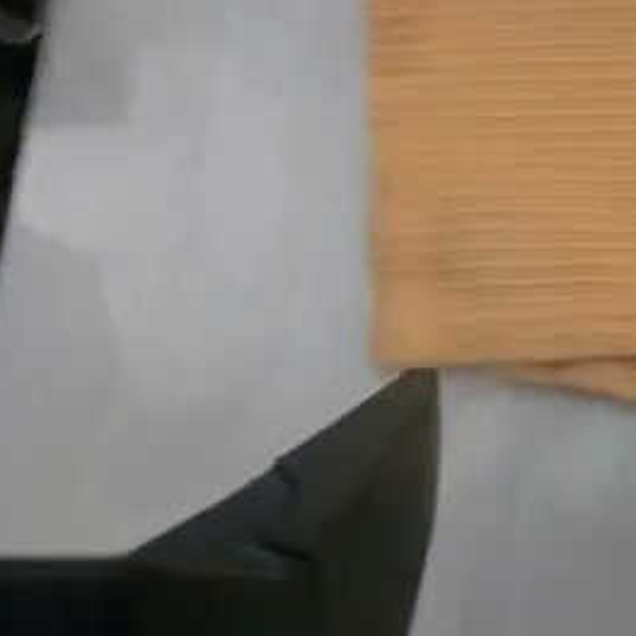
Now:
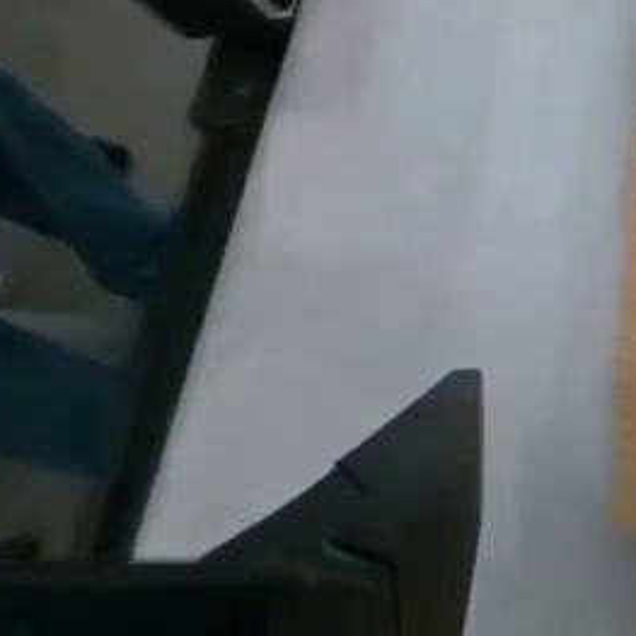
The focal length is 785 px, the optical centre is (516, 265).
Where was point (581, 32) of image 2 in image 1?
[282, 9]
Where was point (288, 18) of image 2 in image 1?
[32, 39]
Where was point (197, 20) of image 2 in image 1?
out of view
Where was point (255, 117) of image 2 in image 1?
[20, 123]
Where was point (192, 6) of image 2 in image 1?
out of view
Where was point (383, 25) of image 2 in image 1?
[120, 28]
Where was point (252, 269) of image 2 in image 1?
[34, 250]
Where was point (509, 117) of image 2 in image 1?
[231, 87]
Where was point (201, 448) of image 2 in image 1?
[9, 405]
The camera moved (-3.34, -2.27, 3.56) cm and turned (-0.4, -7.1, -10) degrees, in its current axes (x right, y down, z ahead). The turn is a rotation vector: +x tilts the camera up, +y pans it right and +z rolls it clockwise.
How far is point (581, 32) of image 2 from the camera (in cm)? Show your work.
Match in image 1: (282, 9)
Lens distortion: small
With the camera's turn undone = (282, 9) rotated by (0.4, 7.1, 10) degrees = (431, -18)
Disparity in x = 431 - 581 = -150 px
Pixels from centre = 431 - 516 = -85 px
Depth = (focal length * move right - pixels from centre * move ahead) / disparity = (785 * (-3.34) - (-85) * 3.56) / (-150) = (-2621.9 - (-302.6)) / (-150) = -2319.3 / (-150) = 15.5 cm
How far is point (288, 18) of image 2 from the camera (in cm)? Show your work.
Match in image 1: (32, 39)
Lens distortion: small
With the camera's turn undone = (32, 39) rotated by (0.4, 7.1, 10) degrees = (199, -21)
Disparity in x = 199 - 288 = -89 px
Pixels from centre = 199 - 516 = -317 px
Depth = (focal length * move right - pixels from centre * move ahead) / disparity = (785 * (-3.34) - (-317) * 3.56) / (-89) = (-2621.9 - (-1128.52)) / (-89) = -1493.38 / (-89) = 16.8 cm
